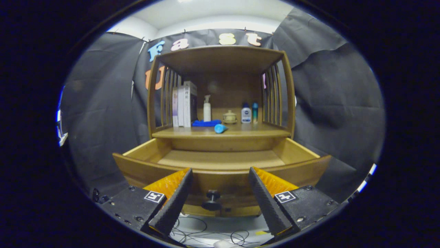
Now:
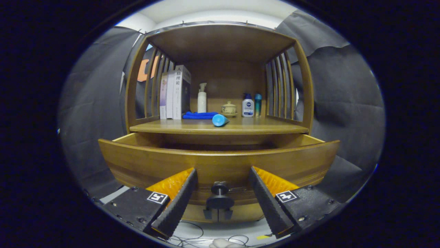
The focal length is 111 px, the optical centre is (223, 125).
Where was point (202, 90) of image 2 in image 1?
[207, 101]
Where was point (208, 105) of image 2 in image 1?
[212, 114]
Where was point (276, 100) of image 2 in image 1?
[269, 108]
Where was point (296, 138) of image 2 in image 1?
[281, 140]
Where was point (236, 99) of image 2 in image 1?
[236, 108]
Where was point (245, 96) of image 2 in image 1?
[244, 105]
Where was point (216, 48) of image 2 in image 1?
[216, 64]
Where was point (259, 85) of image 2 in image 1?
[256, 94]
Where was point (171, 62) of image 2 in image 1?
[179, 76]
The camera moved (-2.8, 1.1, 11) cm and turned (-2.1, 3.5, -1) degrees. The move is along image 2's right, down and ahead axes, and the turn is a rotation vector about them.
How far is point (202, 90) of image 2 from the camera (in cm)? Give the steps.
In image 1: (207, 101)
Lens distortion: too large to triangulate
Depth by eye ~ 53.2 cm
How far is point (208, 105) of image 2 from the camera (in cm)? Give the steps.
In image 1: (212, 114)
Lens distortion: small
With the camera's turn undone = (212, 114) rotated by (2.1, -3.5, 1) degrees = (205, 110)
Shift in y = 110 - 105 = 5 px, too small to triangulate
Depth by eye ~ 58.1 cm
